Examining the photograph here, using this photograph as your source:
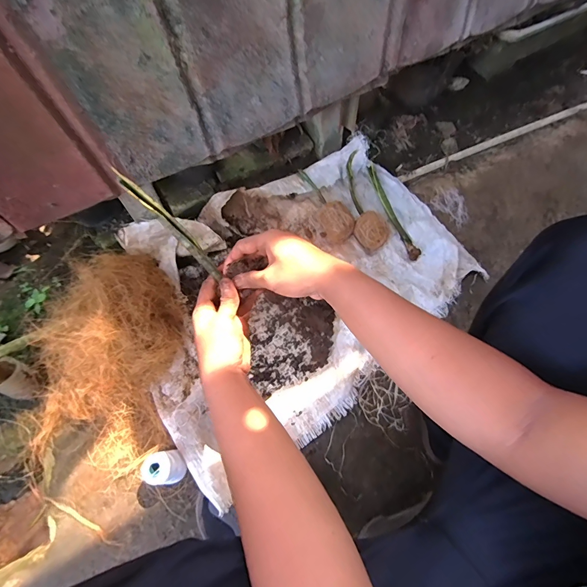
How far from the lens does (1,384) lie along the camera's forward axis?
0.66 m

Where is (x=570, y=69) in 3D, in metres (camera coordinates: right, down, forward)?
(0.831, -0.670, 1.036)

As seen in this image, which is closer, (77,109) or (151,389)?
(77,109)

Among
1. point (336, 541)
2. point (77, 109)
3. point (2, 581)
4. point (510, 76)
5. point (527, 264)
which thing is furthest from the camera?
point (510, 76)

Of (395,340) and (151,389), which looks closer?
(395,340)

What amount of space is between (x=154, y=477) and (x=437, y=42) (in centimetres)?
101.4

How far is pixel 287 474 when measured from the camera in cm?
34.3

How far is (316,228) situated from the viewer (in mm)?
890

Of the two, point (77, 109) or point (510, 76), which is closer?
point (77, 109)

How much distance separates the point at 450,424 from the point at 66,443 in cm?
72.2

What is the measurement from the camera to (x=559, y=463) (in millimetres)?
292

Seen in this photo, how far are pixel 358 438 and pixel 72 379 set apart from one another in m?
0.57

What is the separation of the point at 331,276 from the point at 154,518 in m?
0.59

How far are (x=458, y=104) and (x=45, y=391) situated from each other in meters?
1.31

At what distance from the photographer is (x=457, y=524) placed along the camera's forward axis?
1.229 feet

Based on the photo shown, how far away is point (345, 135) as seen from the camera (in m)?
0.94

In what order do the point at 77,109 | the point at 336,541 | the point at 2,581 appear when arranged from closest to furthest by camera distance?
1. the point at 336,541
2. the point at 77,109
3. the point at 2,581

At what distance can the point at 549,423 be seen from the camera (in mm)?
295

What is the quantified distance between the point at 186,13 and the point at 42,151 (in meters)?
0.30

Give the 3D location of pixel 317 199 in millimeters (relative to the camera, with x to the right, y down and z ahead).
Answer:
(65, -250, 915)

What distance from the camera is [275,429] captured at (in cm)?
38.4

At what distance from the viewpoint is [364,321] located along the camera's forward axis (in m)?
0.38

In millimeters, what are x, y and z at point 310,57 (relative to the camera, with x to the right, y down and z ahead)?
(30, -428, 620)
